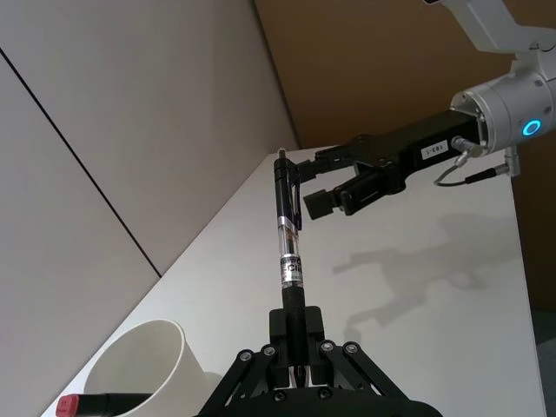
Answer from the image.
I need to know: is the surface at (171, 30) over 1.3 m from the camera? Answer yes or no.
No.
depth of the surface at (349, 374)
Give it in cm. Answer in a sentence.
The surface at (349, 374) lies at roughly 13.9 cm from the camera.
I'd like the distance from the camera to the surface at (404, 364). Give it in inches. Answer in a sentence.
The camera is separated from the surface at (404, 364) by 13.3 in.
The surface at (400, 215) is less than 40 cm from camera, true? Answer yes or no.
No.
